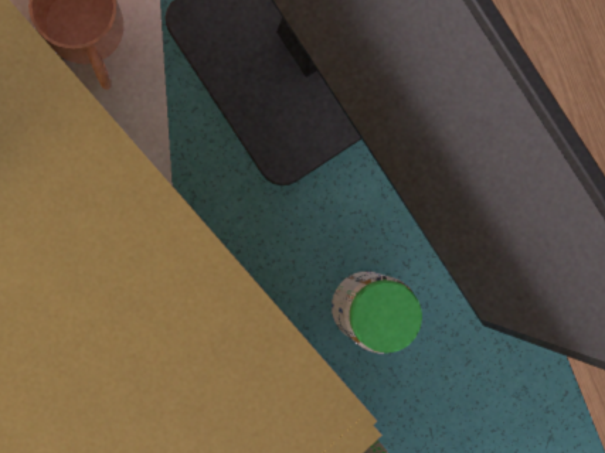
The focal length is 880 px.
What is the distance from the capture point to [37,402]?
51.8 centimetres

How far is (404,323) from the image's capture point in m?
0.80

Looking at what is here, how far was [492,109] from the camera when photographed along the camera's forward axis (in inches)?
18.02

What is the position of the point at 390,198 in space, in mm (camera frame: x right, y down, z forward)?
(90, -28, 902)

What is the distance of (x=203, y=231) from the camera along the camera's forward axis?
52.9 cm

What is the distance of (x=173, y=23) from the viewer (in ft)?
2.84

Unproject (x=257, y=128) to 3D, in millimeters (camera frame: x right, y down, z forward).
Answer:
(-45, -99, 876)

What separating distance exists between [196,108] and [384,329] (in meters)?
0.29

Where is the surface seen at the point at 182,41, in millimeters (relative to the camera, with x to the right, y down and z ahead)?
(-120, -184, 867)

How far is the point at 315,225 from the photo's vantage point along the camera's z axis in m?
0.89

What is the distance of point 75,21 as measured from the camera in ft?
2.82

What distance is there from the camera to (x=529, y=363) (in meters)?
0.92

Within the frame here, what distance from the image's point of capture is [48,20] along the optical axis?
857 mm
